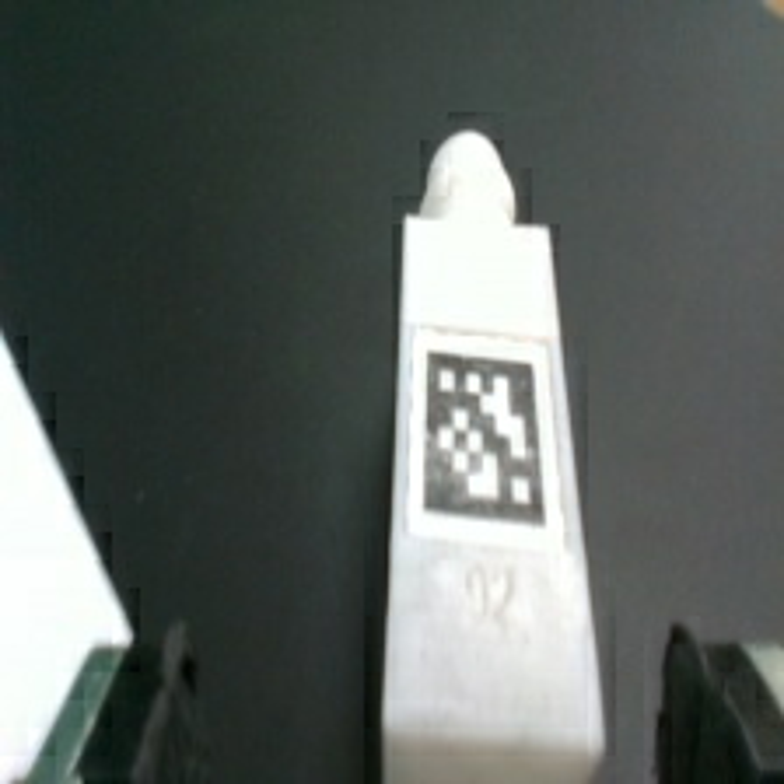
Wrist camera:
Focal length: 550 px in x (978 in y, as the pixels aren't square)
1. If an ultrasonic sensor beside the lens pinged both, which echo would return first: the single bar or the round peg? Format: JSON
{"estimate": "the single bar"}
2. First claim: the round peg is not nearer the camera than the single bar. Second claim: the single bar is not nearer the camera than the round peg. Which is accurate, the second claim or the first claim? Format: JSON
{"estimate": "the first claim"}
